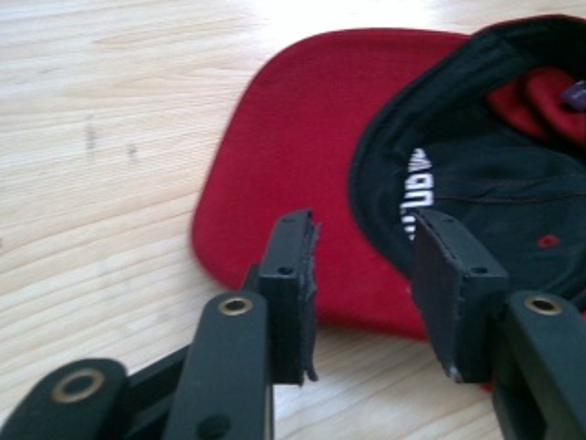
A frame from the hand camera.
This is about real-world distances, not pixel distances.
1. Please give distance of pixel x=418, y=343 from pixel x=416, y=411. A rough figure will do.
3 centimeters
2. Report the point-to-point distance between pixel x=123, y=297 and the small purple tag near x=581, y=92.
A: 13 centimeters B: 7 centimeters C: 46 centimeters D: 25 centimeters
D
3. What is the true 3D distance from pixel x=401, y=294 to pixel x=4, y=68?
A: 49 centimeters B: 28 centimeters
B
4. What's the distance to the small purple tag near x=581, y=92 from the camera position?
A: 20 centimeters B: 7 centimeters C: 12 centimeters D: 4 centimeters
A
5. Which is nearer to us in this shot, pixel x=4, y=68 or pixel x=401, y=294?
A: pixel x=401, y=294 B: pixel x=4, y=68
A
6. Nearer to camera: pixel x=123, y=297, or pixel x=416, y=411?
A: pixel x=416, y=411 B: pixel x=123, y=297
A
